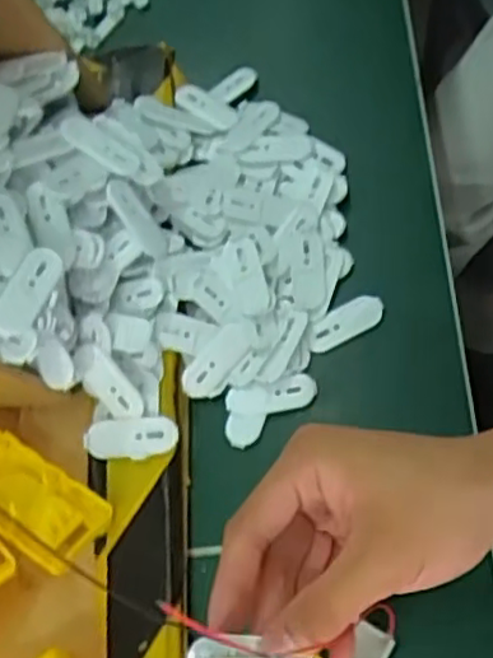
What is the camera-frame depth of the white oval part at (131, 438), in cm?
42.4
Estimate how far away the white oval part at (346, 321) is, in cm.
45.7
